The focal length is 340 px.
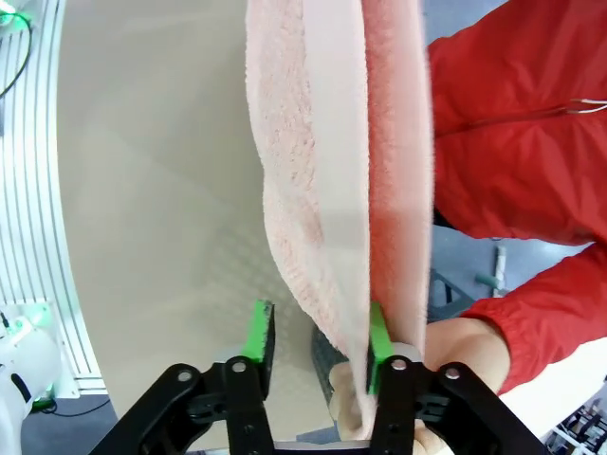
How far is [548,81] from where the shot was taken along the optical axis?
1.063ft

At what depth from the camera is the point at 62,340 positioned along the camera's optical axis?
59.2 cm

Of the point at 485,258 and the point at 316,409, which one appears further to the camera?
the point at 485,258

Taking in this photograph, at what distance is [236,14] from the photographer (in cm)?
45.7

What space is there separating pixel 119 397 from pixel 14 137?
560mm

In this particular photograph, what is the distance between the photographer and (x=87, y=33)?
39.9 centimetres

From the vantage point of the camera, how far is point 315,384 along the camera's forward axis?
1.994 ft

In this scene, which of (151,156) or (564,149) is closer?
(564,149)

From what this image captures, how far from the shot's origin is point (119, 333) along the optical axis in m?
0.496

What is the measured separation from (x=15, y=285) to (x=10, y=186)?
0.701 feet

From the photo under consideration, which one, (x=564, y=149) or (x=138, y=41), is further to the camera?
(x=138, y=41)

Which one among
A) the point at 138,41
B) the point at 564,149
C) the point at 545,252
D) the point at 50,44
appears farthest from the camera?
the point at 545,252

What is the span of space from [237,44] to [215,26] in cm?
4.7

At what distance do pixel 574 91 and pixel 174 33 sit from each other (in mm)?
561

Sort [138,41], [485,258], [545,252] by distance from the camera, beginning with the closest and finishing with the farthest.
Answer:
1. [138,41]
2. [485,258]
3. [545,252]

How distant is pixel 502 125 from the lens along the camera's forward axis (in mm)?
408

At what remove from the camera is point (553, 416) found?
924 mm

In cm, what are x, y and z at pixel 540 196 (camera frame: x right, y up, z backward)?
(31.6, 4.9, -38.3)

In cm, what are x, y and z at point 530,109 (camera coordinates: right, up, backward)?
(29.7, 16.2, -36.1)

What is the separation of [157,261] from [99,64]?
32.5cm

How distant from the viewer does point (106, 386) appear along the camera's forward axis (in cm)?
50.2

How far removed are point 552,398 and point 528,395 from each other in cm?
19.4

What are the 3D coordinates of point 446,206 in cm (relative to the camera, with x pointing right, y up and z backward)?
(26.4, 5.0, -60.2)
